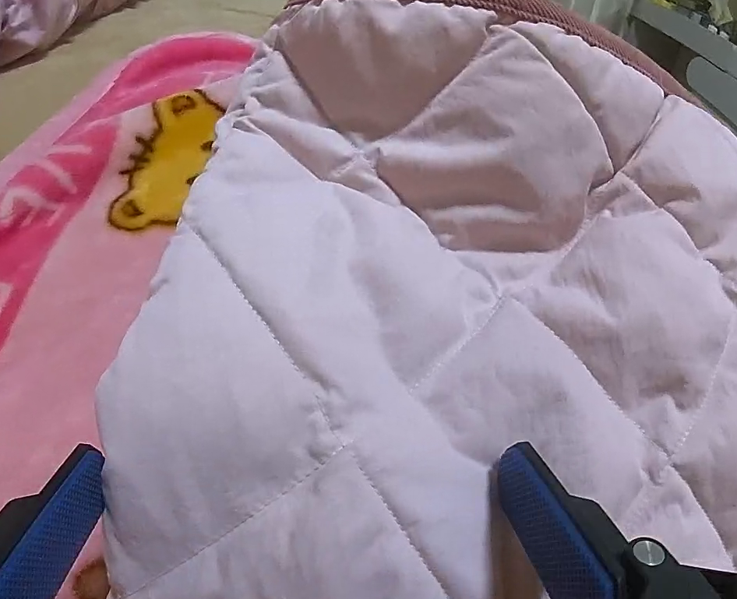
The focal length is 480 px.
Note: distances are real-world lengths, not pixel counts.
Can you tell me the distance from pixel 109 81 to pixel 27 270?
268 mm

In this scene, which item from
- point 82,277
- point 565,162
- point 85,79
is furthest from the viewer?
point 85,79

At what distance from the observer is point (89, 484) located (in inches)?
3.72

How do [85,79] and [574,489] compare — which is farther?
[85,79]

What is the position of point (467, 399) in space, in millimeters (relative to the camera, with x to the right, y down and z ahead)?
(27, 26, 125)

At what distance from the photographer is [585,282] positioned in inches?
5.51

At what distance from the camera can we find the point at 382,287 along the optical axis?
13.7cm

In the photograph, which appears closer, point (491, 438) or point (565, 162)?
point (491, 438)

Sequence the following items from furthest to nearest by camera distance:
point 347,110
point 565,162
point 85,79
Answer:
point 85,79, point 347,110, point 565,162

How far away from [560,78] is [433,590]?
0.16 m

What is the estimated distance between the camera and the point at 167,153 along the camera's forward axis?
32.1 cm

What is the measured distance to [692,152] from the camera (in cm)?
14.7

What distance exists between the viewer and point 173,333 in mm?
120

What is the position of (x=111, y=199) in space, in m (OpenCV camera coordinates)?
(-0.170, -0.070, 0.285)

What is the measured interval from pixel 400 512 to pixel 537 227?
0.328 feet

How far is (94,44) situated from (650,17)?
268.7 centimetres

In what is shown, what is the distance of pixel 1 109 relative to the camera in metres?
0.38

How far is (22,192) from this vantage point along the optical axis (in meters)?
0.26

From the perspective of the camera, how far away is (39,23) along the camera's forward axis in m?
0.45

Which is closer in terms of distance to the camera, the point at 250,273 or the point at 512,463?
the point at 512,463

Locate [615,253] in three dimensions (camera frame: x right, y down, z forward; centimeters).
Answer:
(8.0, -1.5, 14.0)

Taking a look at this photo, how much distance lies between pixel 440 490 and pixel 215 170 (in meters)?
0.12

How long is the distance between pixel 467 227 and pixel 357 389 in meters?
0.07
